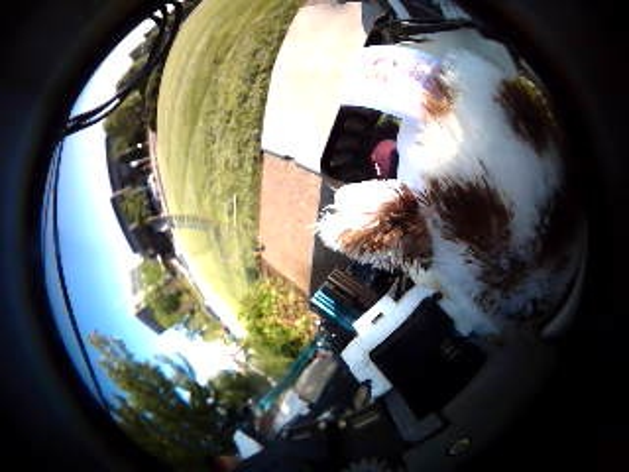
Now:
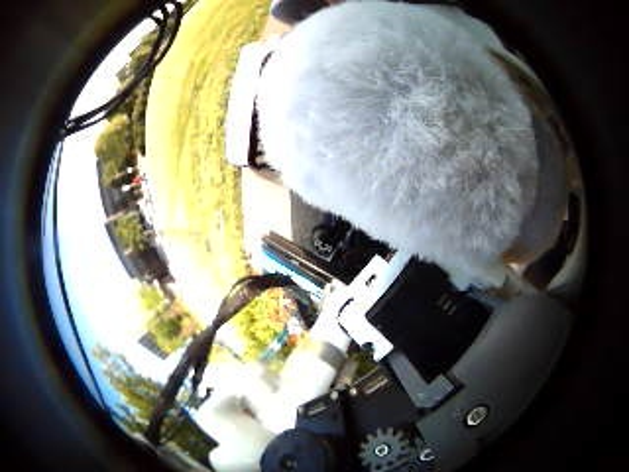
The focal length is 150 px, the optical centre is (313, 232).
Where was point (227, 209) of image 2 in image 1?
[241, 196]
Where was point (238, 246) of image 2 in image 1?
[251, 237]
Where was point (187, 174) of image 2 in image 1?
[199, 153]
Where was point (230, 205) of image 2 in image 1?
[246, 192]
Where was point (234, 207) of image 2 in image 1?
[251, 195]
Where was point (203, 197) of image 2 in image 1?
[215, 180]
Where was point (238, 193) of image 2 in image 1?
[257, 181]
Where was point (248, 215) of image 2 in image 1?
[265, 205]
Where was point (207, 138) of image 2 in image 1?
[224, 116]
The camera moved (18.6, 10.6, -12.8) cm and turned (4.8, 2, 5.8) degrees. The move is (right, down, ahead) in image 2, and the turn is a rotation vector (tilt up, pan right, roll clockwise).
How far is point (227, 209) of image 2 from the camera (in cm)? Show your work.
In image 1: (241, 196)
Lens distortion: too large to triangulate
Depth ≈ 178.7 cm
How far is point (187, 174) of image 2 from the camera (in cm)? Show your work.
In image 1: (199, 153)
Lens distortion: too large to triangulate
Depth ≈ 209.1 cm
